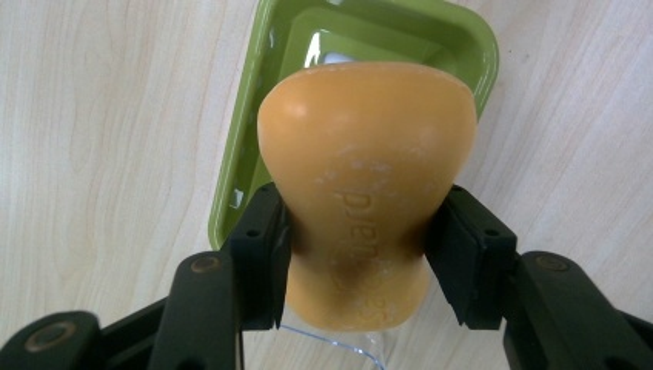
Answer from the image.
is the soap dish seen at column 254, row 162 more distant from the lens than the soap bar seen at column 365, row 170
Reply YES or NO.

YES

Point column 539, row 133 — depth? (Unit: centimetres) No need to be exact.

16

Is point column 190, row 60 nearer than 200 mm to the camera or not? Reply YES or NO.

YES

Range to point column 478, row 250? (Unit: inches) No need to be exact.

3

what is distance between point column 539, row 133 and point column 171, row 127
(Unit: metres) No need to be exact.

0.18

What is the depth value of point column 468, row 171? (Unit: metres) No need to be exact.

0.16

